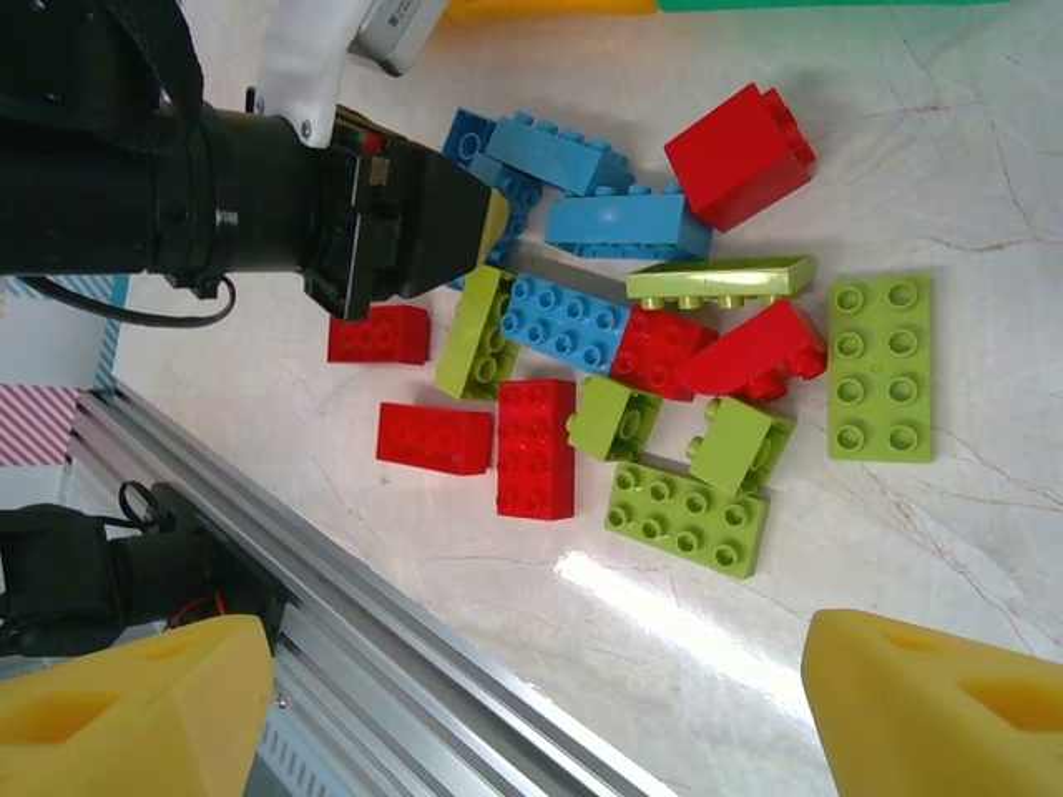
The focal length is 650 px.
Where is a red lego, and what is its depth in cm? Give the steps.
Position in the image: (739, 158)
Opposite edges: (711, 111), (768, 205)
Apparent size = √((768 − 711)² + (205 − 111)²) = 110 px
Actual size ≈ 4.1 cm
Distance from the camera = focal length × actual size ÷ apparent size = 650 × 4.1 ÷ 110 = 24.2 cm
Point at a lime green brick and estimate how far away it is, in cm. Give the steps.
Position in the image: (881, 407)
Opposite edges: (881, 278), (881, 460)
Apparent size = 460 − 278 = 182 px
Actual size ≈ 6.3 cm
Distance from the camera = focal length × actual size ÷ apparent size = 650 × 6.3 ÷ 182 = 22.5 cm
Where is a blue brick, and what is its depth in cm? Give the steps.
Position in the image: (552, 319)
Opposite edges: (551, 356), (575, 291)
Apparent size = √((575 − 551)² + (356 − 291)²) = 69 px
Actual size ≈ 3.1 cm
Distance from the camera = focal length × actual size ÷ apparent size = 650 × 3.1 ÷ 69 = 29.2 cm
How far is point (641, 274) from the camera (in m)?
0.254
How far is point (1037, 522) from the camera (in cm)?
20.2
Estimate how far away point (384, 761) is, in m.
0.373
